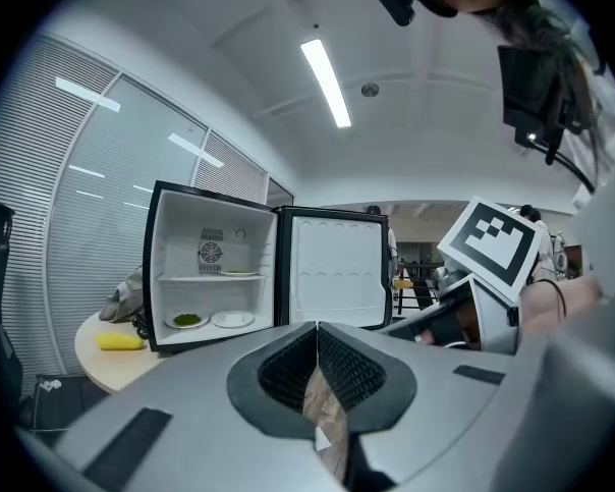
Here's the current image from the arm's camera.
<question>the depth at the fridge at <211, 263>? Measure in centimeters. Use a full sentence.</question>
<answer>The distance from the camera to the fridge at <211, 263> is 56.8 centimeters.</answer>
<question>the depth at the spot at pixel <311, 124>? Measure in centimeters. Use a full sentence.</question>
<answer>The distance from the camera to the spot at pixel <311, 124> is 240.3 centimeters.</answer>
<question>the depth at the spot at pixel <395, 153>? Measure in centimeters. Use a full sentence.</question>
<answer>The distance from the camera to the spot at pixel <395, 153> is 229.9 centimeters.</answer>
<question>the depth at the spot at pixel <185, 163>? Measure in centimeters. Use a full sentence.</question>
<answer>The distance from the camera to the spot at pixel <185, 163> is 118.4 centimeters.</answer>
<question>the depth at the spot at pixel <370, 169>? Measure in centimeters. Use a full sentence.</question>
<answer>The distance from the camera to the spot at pixel <370, 169> is 252.1 centimeters.</answer>
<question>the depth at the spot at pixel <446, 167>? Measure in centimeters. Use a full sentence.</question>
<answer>The distance from the camera to the spot at pixel <446, 167> is 189.5 centimeters.</answer>
